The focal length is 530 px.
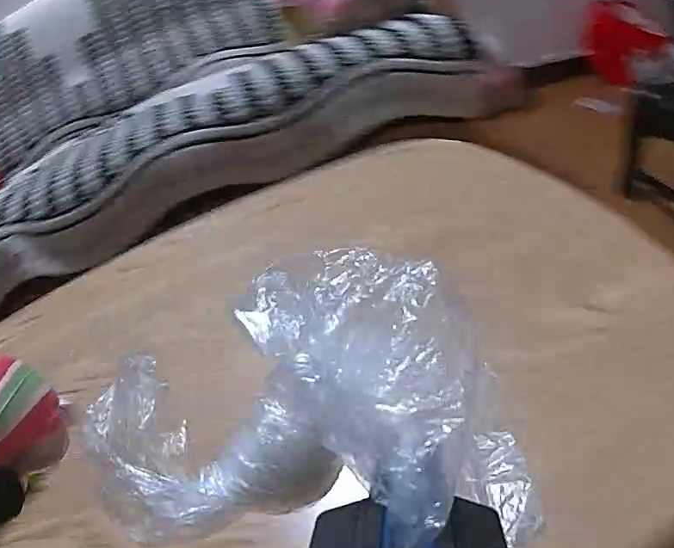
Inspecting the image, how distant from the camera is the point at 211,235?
55.6 cm

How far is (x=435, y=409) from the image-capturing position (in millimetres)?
91

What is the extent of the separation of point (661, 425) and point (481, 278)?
0.17 m

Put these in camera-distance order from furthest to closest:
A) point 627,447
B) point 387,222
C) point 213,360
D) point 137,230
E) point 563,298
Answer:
point 137,230 → point 387,222 → point 213,360 → point 563,298 → point 627,447

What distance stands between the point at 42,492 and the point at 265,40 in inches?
52.03

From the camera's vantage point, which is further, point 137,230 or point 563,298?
point 137,230

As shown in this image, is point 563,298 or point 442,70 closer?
point 563,298

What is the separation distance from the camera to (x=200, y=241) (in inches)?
21.74

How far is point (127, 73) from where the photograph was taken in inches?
52.09

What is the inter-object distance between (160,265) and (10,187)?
2.571 ft

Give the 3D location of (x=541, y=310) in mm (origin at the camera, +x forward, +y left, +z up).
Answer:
(320, -130, -22)

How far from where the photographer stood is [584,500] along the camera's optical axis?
0.21 metres

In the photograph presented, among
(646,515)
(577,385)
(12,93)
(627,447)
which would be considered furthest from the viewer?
(12,93)

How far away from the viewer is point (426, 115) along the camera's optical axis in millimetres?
1057

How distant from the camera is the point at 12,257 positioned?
3.031 ft

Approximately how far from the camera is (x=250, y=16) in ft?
4.43

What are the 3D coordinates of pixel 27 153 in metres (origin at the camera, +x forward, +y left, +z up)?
(1.304, 0.893, 0.364)

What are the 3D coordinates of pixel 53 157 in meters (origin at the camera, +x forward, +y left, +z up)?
(1.126, 0.687, 0.295)

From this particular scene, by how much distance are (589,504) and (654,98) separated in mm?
1114

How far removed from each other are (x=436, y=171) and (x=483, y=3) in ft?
5.07

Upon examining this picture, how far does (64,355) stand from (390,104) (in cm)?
78.8

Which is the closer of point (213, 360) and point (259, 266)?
point (213, 360)

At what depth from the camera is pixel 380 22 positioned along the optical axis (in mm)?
1118
